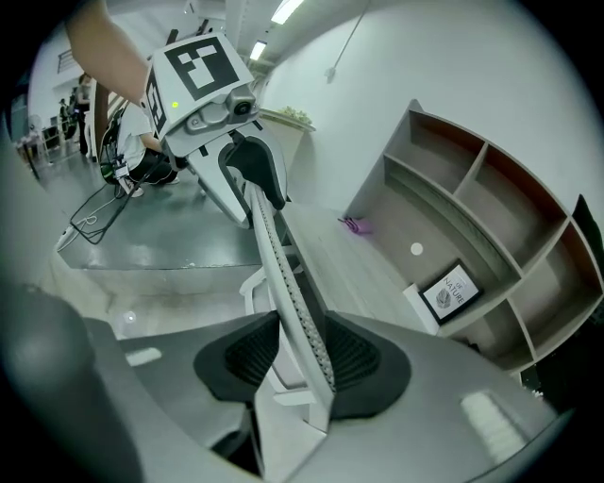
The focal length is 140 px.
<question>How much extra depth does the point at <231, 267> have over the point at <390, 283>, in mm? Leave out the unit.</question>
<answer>312</answer>
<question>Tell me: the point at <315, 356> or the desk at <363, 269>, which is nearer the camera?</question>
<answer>point at <315, 356></answer>
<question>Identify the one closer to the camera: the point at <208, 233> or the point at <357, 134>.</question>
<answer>point at <357, 134></answer>
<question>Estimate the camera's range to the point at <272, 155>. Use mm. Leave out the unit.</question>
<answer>151</answer>
